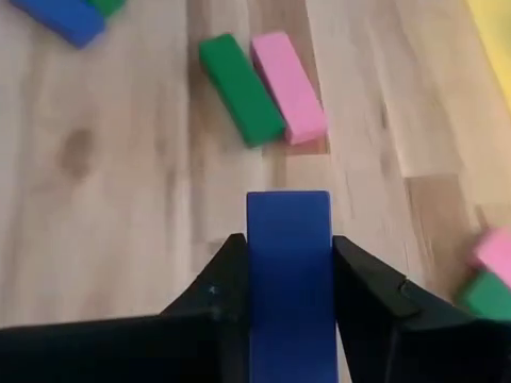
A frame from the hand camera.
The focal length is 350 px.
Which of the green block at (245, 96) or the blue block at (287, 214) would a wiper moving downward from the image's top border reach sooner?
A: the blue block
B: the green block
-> B
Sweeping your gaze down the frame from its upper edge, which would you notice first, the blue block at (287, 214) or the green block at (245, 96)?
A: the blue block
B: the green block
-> B
